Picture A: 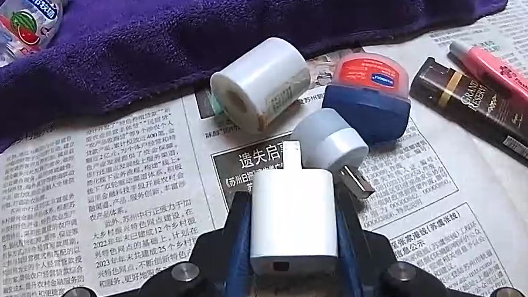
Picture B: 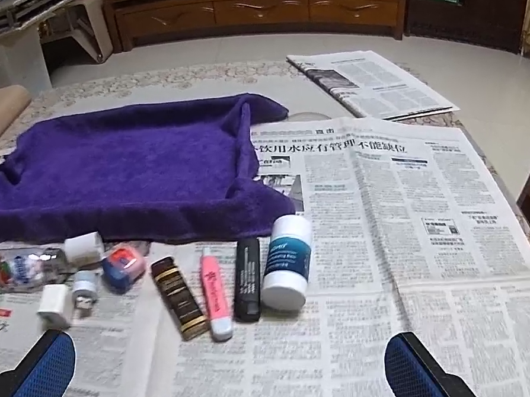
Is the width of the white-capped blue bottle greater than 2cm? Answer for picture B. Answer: Yes.
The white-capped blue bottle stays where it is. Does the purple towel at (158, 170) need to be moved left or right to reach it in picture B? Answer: right
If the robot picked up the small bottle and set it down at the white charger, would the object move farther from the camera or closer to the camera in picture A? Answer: closer
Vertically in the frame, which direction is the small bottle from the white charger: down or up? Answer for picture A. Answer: up
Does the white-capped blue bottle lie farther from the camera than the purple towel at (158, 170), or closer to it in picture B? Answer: closer
